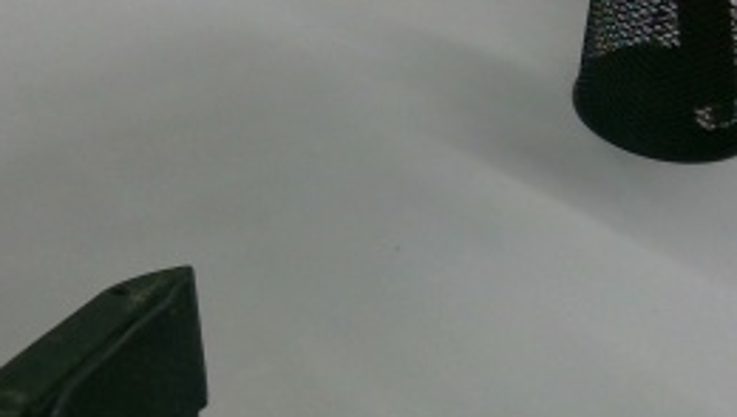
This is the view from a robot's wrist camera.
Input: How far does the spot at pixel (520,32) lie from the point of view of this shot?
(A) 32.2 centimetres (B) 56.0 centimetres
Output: A
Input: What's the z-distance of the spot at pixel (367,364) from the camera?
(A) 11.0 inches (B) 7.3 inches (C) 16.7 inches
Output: B
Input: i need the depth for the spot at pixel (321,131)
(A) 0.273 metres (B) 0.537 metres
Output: A
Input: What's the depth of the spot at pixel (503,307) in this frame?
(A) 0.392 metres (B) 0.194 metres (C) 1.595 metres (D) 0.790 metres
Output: B
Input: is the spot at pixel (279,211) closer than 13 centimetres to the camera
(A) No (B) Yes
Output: A
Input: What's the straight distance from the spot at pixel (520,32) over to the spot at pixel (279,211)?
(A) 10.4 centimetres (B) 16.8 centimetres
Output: B
